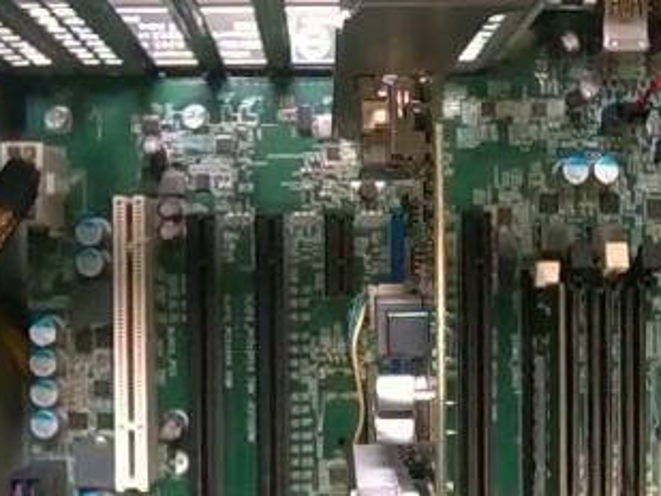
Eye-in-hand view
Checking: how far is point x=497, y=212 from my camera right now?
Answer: 0.259 m
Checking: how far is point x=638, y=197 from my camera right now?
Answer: 0.260 m
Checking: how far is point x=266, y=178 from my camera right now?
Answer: 0.258 m
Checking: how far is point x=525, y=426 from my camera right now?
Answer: 0.255 m
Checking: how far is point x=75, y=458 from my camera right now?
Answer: 0.249 m
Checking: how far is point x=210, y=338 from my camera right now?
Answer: 0.250 m
